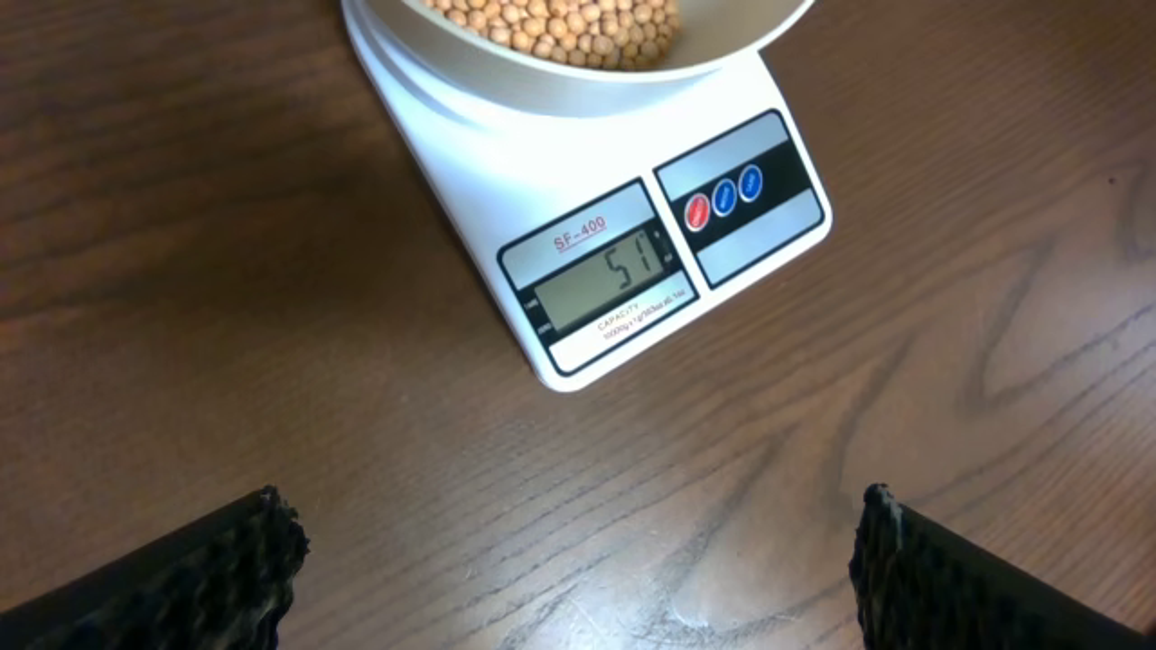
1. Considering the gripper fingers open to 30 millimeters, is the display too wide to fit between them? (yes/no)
No.
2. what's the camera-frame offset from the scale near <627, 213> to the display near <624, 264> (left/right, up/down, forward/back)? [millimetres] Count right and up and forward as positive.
(-1, -20, -1)
